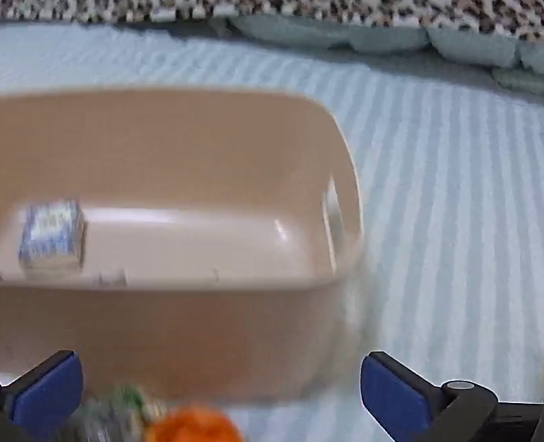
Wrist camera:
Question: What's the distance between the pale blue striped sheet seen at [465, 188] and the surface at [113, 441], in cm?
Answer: 38.2 cm.

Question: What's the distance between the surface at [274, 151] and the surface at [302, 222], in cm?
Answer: 5.8 cm.

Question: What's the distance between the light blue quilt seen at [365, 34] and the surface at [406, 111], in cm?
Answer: 17.1 cm.

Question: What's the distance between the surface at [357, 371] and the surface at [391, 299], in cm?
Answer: 6.9 cm.

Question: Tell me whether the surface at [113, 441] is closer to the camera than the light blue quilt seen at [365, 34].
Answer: Yes.

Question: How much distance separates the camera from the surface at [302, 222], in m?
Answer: 0.383 m.

